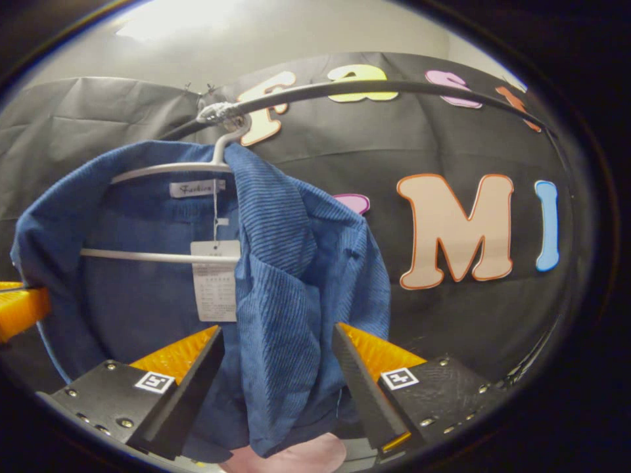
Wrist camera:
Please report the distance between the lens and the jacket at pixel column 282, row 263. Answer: roughly 17.9 centimetres
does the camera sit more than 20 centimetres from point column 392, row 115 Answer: yep
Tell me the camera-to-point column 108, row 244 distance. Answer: roughly 11.7 centimetres
